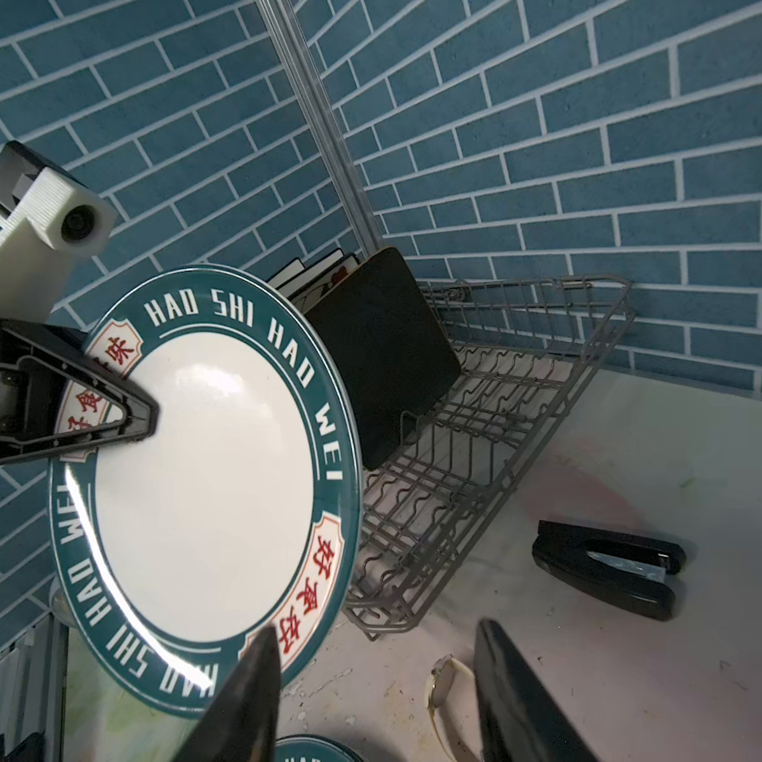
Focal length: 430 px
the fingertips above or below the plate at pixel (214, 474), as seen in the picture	below
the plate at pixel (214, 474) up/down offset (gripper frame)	down: 33 mm
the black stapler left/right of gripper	right
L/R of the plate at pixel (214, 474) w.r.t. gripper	left
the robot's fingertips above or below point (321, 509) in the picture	below
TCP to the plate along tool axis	101 mm
